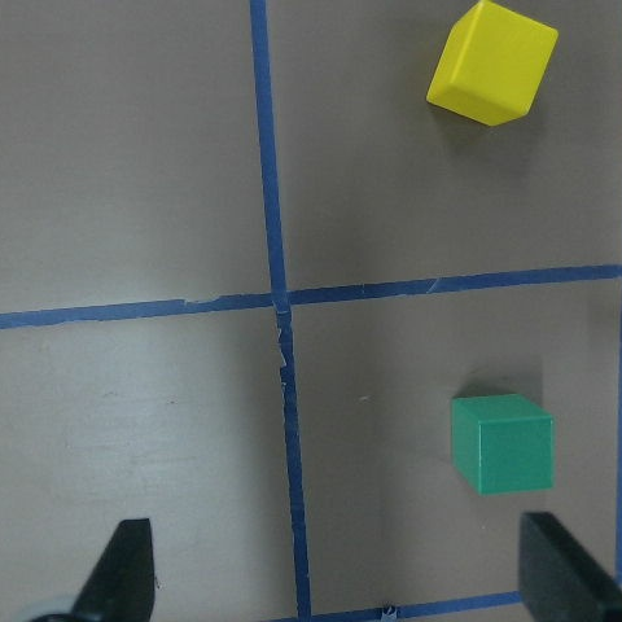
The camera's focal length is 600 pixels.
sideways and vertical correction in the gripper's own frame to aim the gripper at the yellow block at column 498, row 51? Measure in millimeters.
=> It's 105 millimeters to the right and 183 millimeters up in the gripper's frame.
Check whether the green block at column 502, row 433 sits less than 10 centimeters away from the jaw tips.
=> No
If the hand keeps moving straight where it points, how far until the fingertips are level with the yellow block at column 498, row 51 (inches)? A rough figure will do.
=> Around 8 inches to go.
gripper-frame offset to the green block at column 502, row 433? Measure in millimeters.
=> In the gripper frame, the offset from the fingertips to the green block at column 502, row 433 is 120 millimeters to the right, 40 millimeters down and 207 millimeters forward.
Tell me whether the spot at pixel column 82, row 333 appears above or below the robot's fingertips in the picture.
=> In the picture, the spot at pixel column 82, row 333 is above the robot's fingertips.
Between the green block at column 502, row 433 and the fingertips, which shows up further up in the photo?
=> The green block at column 502, row 433 is further up in the photo.
